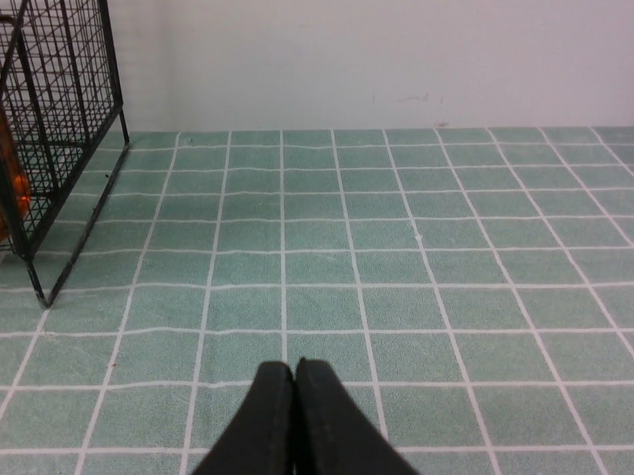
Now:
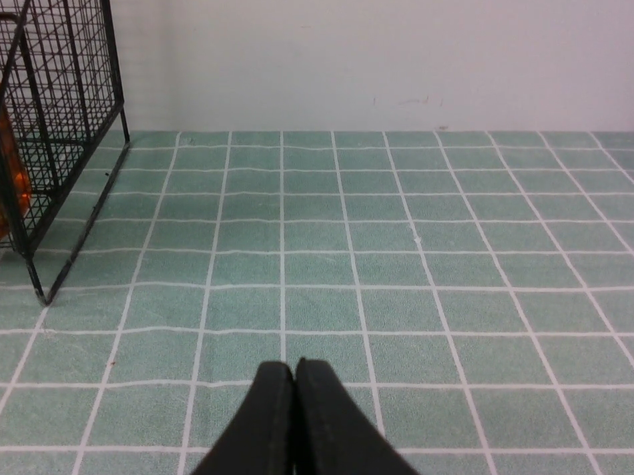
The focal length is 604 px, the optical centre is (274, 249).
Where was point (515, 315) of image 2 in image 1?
[517, 312]
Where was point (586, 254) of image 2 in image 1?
[588, 249]
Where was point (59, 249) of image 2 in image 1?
[60, 251]
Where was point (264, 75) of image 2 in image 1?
[263, 74]
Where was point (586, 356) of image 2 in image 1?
[589, 352]
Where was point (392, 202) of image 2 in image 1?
[392, 200]
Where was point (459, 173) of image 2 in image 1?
[460, 170]
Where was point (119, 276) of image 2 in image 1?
[120, 277]
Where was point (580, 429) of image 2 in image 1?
[584, 425]
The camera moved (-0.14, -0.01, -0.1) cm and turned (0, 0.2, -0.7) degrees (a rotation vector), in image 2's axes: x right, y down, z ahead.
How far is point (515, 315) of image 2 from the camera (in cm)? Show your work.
In image 1: (517, 312)
Lens distortion: small
Without the rotation = (517, 312) rotated by (0, -0.2, 0.7) degrees = (514, 315)
Disparity in x = 514 - 515 = -1 px, too small to triangulate
Estimated depth ~ 36.8 cm
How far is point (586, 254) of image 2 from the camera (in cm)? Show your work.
In image 1: (588, 249)
Lens distortion: small
Without the rotation = (588, 249) rotated by (0, -0.2, 0.7) degrees = (585, 253)
Disparity in x = 585 - 586 = -1 px, too small to triangulate
Estimated depth ~ 41.6 cm
